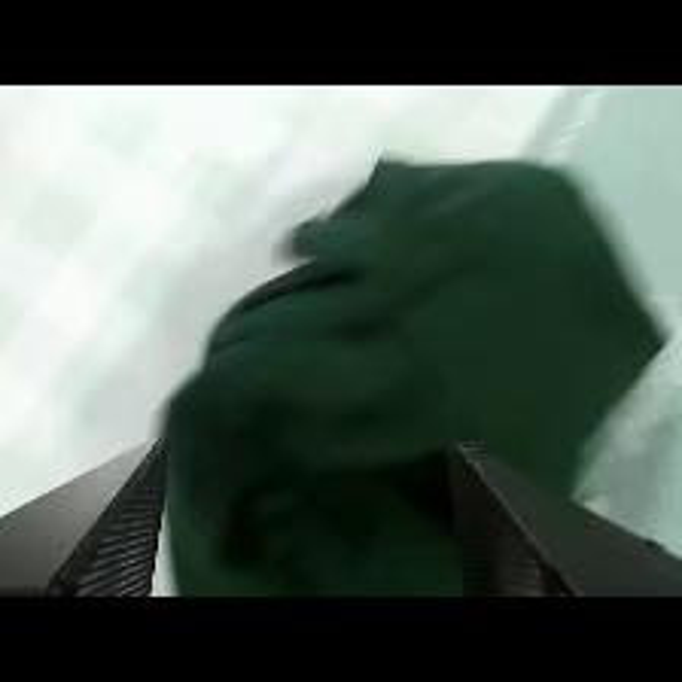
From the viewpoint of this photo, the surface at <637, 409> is 415 millimetres away.
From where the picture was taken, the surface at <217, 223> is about 449 millimetres away.
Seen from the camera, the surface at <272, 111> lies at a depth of 457 millimetres.
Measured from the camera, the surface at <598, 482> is 412 millimetres away.
